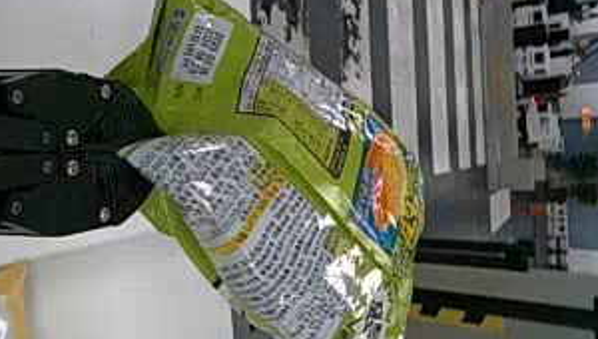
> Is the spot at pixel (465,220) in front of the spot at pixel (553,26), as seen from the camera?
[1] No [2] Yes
[2] Yes
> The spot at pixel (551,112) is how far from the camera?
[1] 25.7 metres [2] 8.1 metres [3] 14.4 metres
[2] 8.1 metres
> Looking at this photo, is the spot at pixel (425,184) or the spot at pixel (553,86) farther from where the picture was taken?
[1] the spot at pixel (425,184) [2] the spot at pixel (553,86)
[2] the spot at pixel (553,86)
